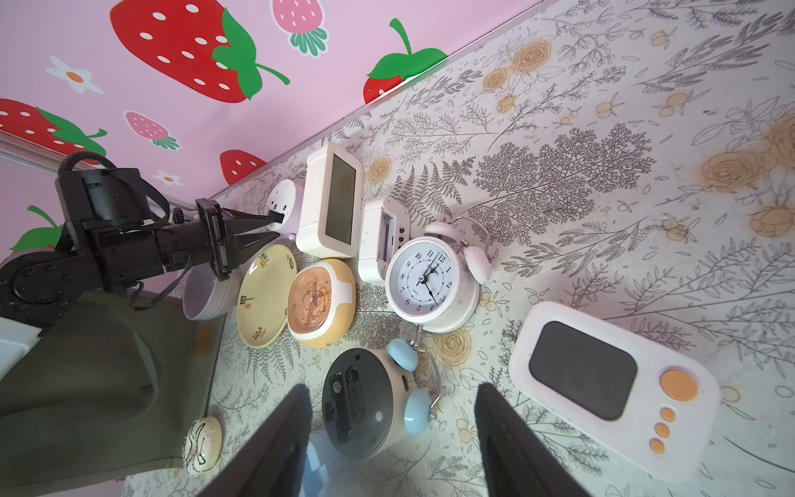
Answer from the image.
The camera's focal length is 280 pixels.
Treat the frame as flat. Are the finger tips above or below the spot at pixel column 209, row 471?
Above.
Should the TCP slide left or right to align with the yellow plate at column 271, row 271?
Left.
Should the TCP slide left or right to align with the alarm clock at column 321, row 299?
Left.
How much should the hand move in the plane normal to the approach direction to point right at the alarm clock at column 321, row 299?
93 millimetres to the left and 127 millimetres down.
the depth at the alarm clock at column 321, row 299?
352 millimetres.
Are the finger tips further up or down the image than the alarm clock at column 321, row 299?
Down.
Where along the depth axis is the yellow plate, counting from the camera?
472 millimetres.
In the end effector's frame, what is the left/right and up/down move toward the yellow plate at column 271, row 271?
208 millimetres to the left and 162 millimetres down.
